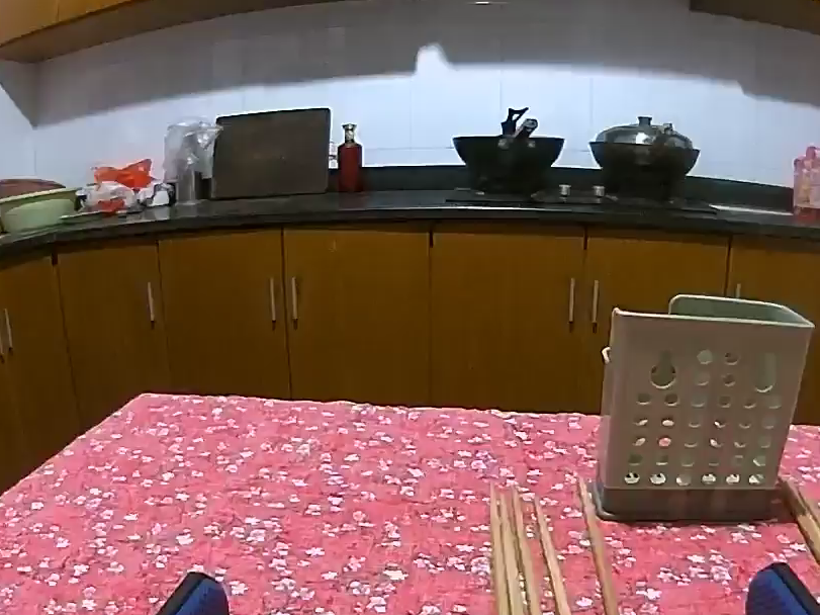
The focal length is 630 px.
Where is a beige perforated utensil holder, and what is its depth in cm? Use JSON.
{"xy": [701, 416], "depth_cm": 38.7}
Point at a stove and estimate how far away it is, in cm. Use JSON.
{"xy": [570, 197], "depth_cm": 161.9}
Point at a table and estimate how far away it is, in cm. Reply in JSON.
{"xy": [249, 547], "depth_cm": 36.5}
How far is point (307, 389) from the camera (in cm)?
162.1
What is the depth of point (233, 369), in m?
1.60
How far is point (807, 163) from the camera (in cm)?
184.1
